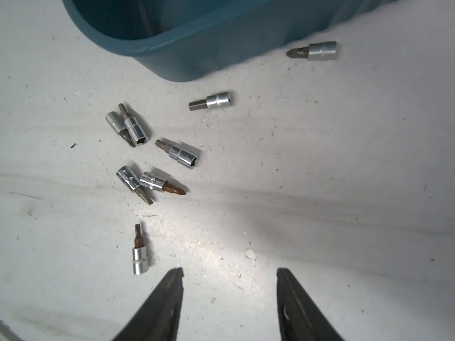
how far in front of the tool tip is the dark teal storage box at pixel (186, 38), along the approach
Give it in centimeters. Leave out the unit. 4.8
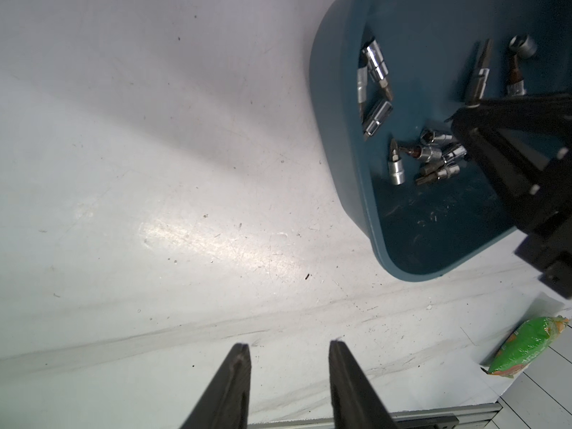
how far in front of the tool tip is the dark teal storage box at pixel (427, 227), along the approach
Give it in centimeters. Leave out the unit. 9.8
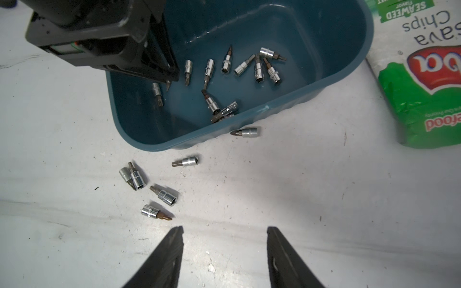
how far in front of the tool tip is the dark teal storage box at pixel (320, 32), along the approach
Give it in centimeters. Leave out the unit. 16.1
